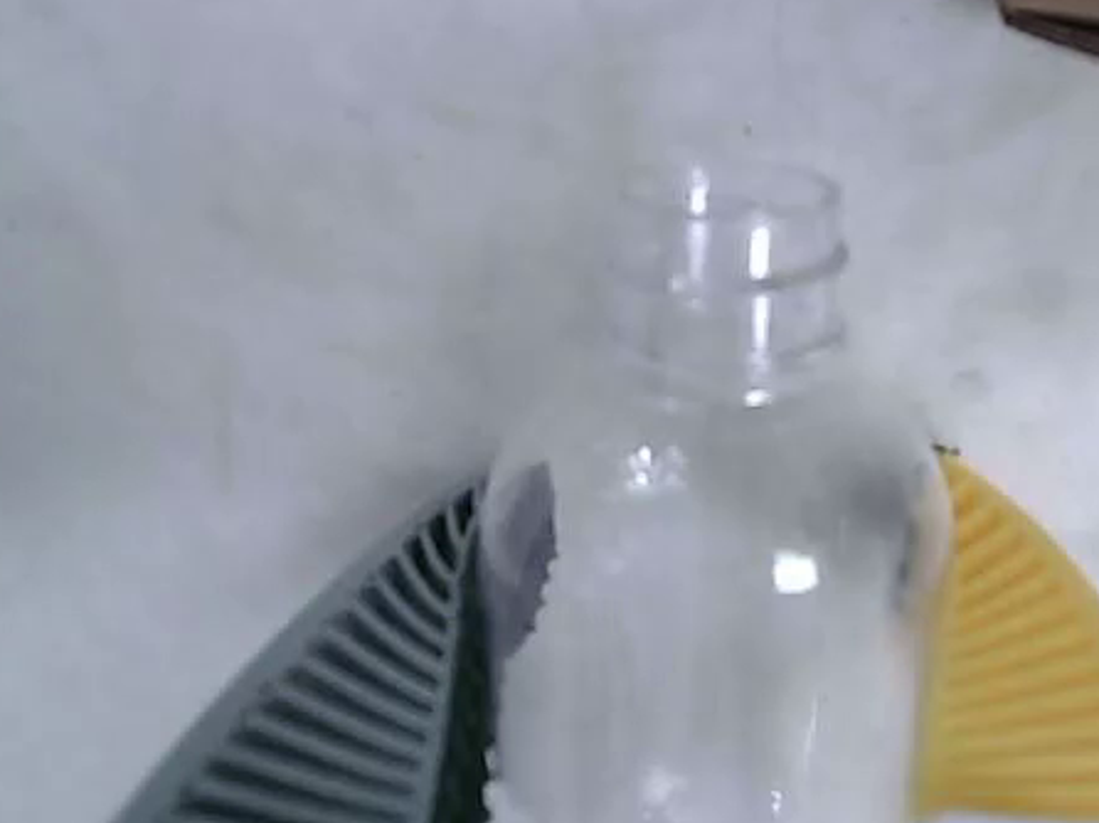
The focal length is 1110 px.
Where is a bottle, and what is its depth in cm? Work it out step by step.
Pixel: (713, 521)
Endpoints: (481, 535), (947, 535)
Span in the image = 947 - 481 = 466 px
True span: about 5.7 cm
Depth = focal length * true span / span in the image = 1110 * 5.7 / 466 = 13.6 cm
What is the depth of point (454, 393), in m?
0.123
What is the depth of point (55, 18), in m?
0.112
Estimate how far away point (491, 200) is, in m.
0.117
